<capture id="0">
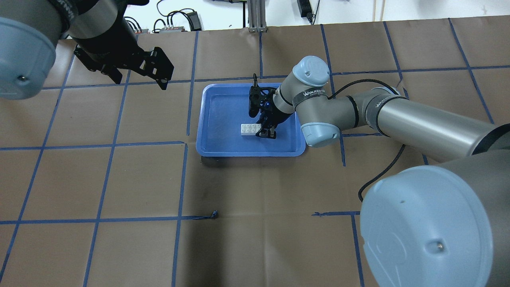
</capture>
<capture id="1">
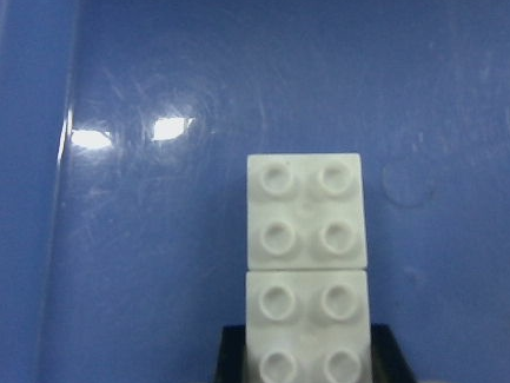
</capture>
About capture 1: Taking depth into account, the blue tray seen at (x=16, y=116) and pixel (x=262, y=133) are 7.3 centimetres apart.
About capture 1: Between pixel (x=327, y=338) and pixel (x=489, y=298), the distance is 5.5 centimetres.
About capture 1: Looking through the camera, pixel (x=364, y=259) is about 14.4 centimetres away.
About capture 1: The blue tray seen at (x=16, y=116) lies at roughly 15.9 centimetres from the camera.
